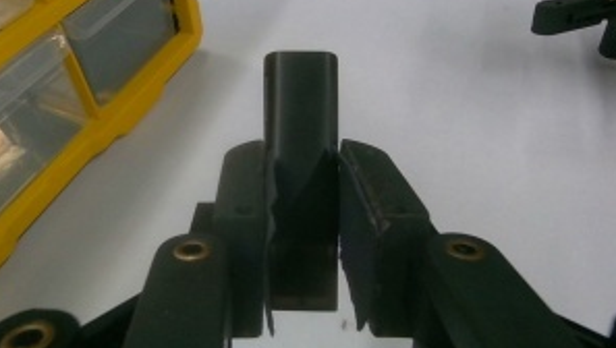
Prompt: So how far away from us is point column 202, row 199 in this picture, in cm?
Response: 30.6

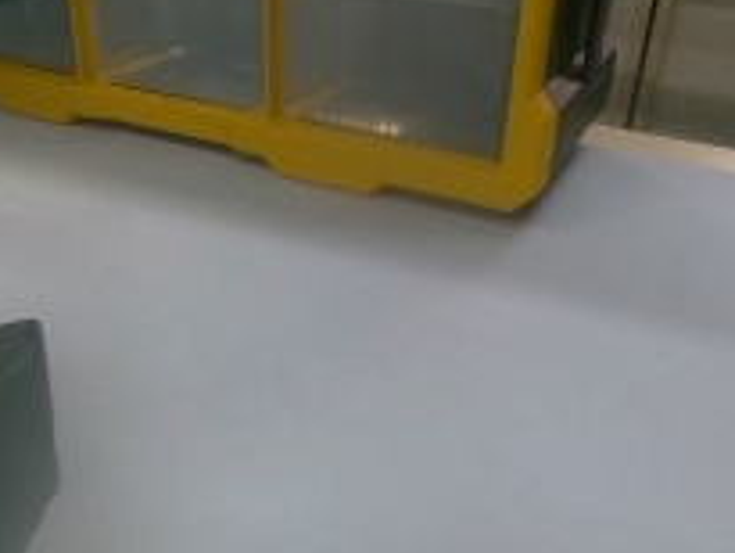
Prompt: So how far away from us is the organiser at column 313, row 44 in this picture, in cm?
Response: 35.4

